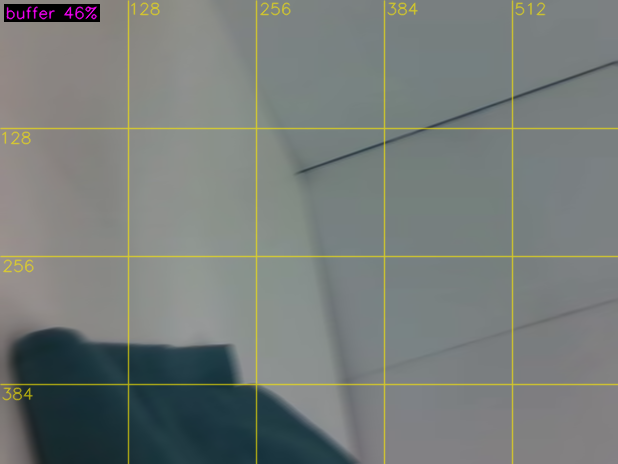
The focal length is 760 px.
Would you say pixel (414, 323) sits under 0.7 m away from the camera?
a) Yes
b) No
b
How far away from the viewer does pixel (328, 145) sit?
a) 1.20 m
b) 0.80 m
a
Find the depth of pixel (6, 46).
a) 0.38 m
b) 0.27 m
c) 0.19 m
a
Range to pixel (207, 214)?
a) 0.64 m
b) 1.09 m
a
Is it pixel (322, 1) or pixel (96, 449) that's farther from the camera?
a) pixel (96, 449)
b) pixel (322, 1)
b
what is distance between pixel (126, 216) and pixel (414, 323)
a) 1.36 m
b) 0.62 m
b
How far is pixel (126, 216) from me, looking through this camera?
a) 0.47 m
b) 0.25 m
a
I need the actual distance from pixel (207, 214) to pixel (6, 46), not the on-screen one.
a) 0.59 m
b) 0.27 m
b
